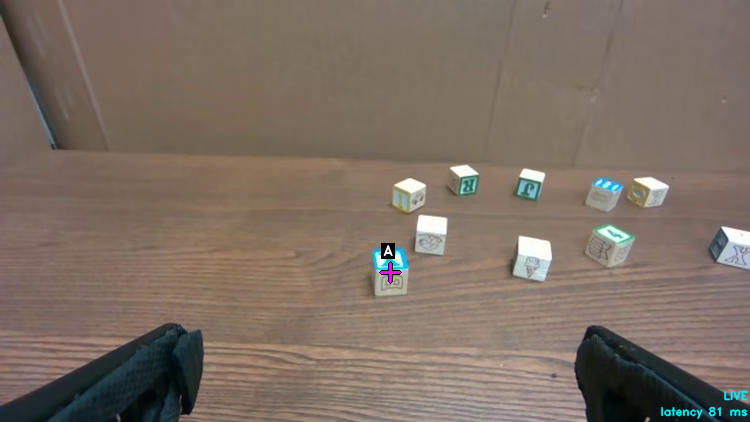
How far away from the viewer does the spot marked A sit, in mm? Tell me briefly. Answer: 334 millimetres from the camera.
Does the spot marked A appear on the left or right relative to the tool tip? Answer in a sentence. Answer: That's right.
